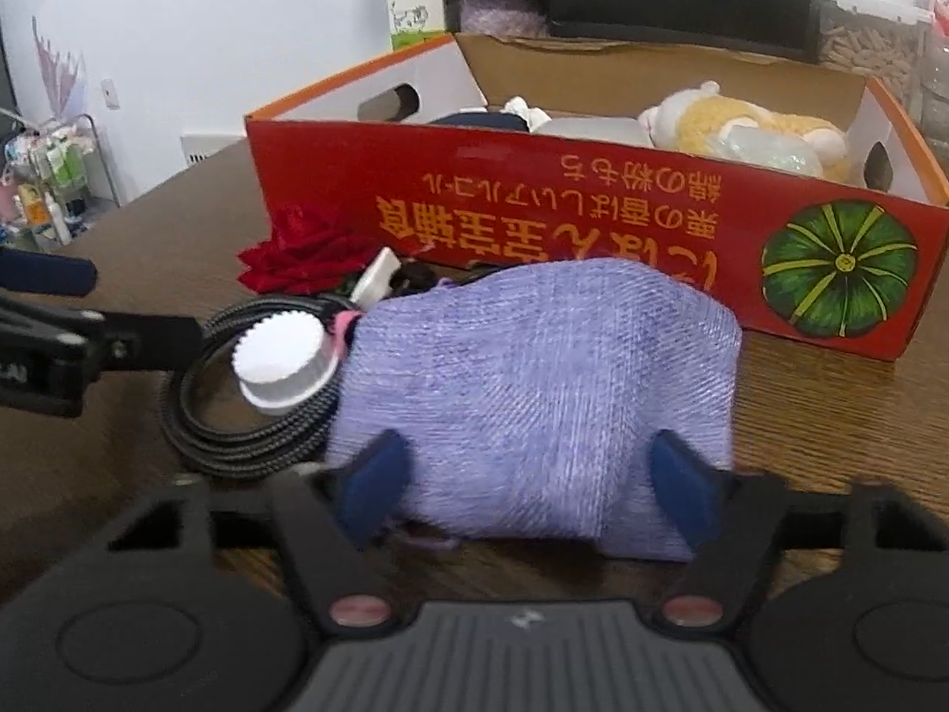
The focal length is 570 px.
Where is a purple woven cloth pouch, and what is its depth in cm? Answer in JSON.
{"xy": [529, 388], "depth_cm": 15.1}
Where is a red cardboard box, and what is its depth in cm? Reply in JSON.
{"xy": [813, 261], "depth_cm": 18.5}
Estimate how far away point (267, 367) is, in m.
0.186
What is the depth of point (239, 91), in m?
0.951
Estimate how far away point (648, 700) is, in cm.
4.2
